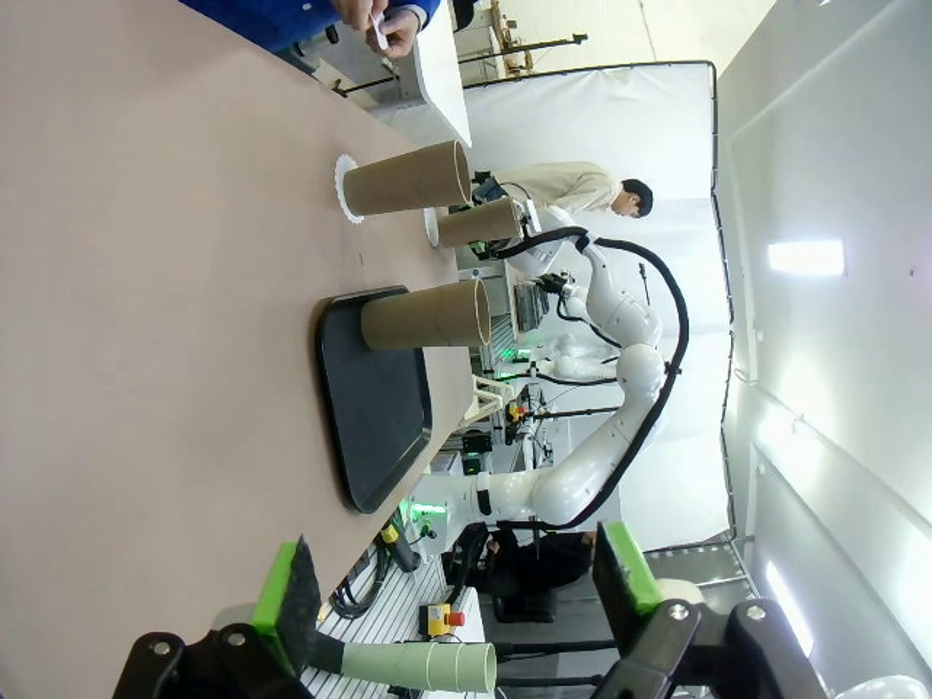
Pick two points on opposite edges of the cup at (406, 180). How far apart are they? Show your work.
Actual size ≈ 7.2 cm
Endpoints: (403, 154), (410, 209)
Size in pixels = √((410 − 403)² + (209 − 154)²) = 55 px
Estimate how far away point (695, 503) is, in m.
3.776
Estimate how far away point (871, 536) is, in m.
2.023
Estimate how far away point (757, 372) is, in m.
3.710
